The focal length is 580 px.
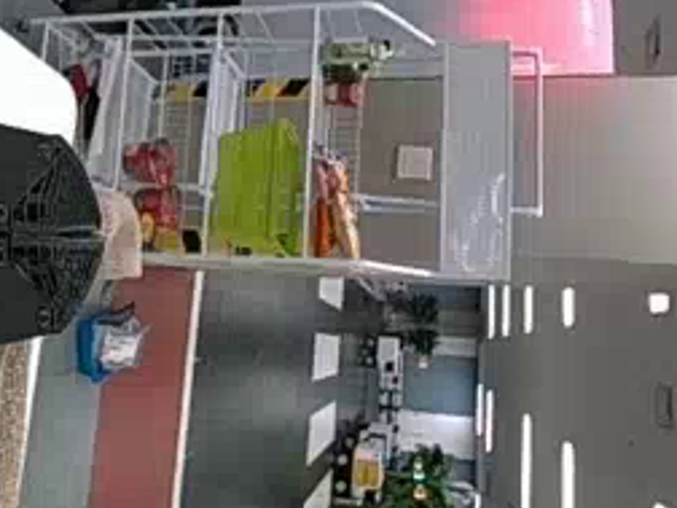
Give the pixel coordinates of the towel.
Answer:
(122, 237)

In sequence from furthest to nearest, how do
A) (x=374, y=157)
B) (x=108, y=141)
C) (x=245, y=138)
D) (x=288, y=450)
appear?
(x=288, y=450) > (x=374, y=157) > (x=108, y=141) > (x=245, y=138)

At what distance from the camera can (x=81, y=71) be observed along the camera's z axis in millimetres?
1751

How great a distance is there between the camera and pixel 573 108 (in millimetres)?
2145

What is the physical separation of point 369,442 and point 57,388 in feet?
25.65

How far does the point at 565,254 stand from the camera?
81.04 inches

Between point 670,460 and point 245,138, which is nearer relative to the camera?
point 245,138

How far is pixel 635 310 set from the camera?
4.39 meters

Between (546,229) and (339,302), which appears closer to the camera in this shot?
(546,229)

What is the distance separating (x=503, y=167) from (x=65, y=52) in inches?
57.63

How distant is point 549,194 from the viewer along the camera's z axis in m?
2.10

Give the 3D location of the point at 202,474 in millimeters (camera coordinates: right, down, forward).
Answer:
(-822, 1324, 3482)

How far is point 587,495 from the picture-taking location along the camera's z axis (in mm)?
5457

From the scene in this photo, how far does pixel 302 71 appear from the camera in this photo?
1892 mm

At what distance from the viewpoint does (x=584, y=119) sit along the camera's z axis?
2.13 meters

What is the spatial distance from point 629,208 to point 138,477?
2370 mm

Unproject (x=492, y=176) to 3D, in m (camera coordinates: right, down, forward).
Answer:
(0.435, -0.224, 1.688)

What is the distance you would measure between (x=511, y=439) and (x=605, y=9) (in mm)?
8500
